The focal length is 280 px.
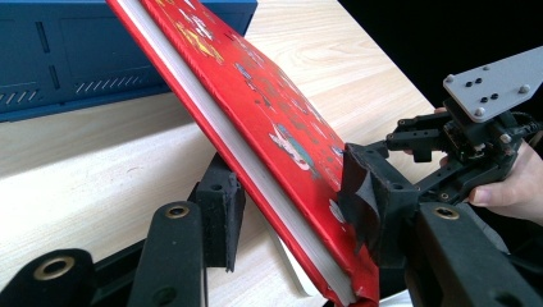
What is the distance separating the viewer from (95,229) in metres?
0.196

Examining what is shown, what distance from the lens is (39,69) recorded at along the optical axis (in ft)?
0.625

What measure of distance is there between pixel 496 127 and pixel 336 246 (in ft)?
0.706

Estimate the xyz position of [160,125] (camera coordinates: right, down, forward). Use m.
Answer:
(-0.102, -0.025, 0.258)

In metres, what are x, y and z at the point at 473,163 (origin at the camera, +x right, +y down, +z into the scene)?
(0.179, 0.009, 0.244)

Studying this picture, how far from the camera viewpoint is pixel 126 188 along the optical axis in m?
0.218

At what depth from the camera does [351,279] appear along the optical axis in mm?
75

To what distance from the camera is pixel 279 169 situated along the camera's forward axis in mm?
85

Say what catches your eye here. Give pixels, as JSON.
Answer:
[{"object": "red book", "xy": [256, 109]}]

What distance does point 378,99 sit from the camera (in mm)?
435

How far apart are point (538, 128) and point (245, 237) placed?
0.244 m

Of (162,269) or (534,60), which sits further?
(534,60)

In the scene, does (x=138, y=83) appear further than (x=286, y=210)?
Yes

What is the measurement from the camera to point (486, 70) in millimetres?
221

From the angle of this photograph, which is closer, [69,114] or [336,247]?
[336,247]

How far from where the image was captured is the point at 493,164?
0.774ft

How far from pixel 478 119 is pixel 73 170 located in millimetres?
308

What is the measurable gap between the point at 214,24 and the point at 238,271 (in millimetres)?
189
